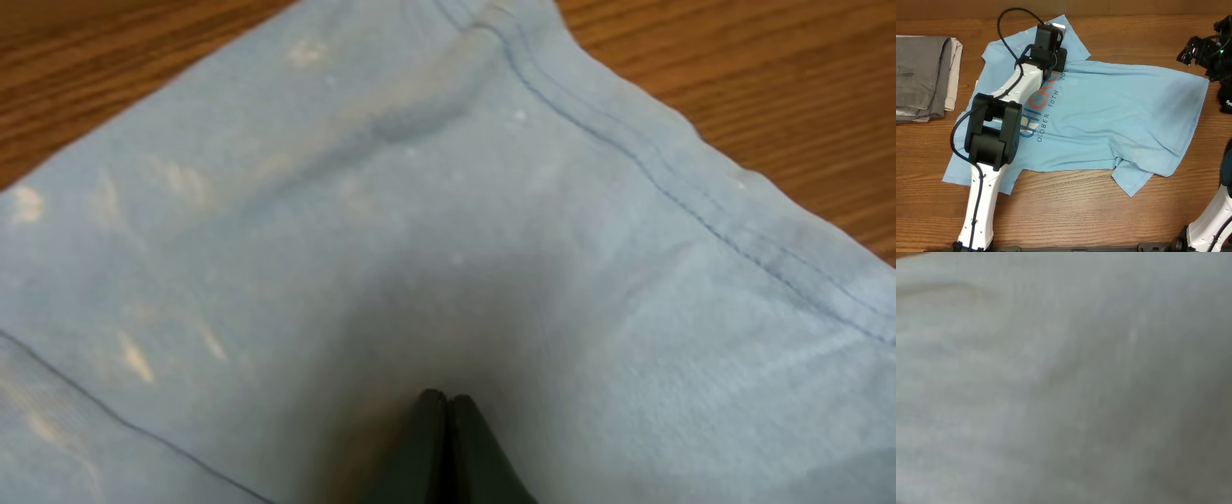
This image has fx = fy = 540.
how far away is point (1217,369) from the shirt at (975,425)
Round it. Answer in a sentence.
It comes to 11 centimetres.
From this vantage point, how far off is the shirt at (975,425)? Round it. Answer in a sentence.
Its depth is about 26 centimetres.
What distance is there between point (998,293) and point (931,308)? Round it. Answer in a sentence.
That's roughly 3 centimetres.
What's the as-the-crow-flies distance from point (969,453) to point (1214,409)? Round it. Answer in a sentence.
I get 11 centimetres.
